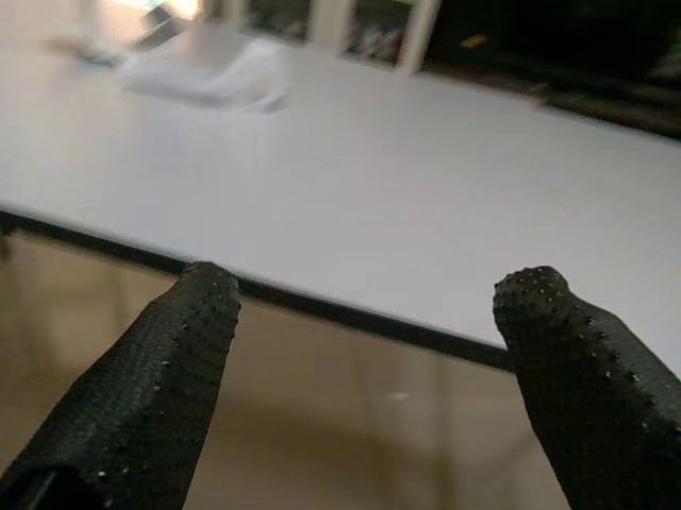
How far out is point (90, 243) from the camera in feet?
0.772

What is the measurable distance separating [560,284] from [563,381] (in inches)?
0.80

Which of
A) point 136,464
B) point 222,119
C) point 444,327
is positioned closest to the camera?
point 136,464

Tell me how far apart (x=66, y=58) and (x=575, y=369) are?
530 millimetres

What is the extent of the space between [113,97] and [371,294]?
1.008 feet

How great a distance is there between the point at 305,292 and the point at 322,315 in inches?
0.63

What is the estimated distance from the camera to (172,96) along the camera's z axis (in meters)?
0.408

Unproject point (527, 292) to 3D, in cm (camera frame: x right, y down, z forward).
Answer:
(3.9, 0.9, 8.9)

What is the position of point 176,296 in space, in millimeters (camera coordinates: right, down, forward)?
(-30, 9, 78)

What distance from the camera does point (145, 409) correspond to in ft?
0.190

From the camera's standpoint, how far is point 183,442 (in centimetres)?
6.9

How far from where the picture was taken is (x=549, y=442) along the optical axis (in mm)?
78

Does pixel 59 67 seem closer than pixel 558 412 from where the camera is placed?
No

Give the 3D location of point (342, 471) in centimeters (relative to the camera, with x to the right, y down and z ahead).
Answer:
(0.1, 45.3, 86.9)

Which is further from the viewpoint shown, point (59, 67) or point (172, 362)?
point (59, 67)

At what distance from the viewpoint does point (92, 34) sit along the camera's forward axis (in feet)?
1.526

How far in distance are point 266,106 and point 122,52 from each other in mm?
174

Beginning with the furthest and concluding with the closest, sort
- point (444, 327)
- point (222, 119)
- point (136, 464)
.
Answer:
1. point (222, 119)
2. point (444, 327)
3. point (136, 464)

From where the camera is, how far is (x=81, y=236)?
0.769ft

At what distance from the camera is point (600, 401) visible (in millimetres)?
66

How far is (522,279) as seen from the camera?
9.2 centimetres

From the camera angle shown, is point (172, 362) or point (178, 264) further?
point (178, 264)
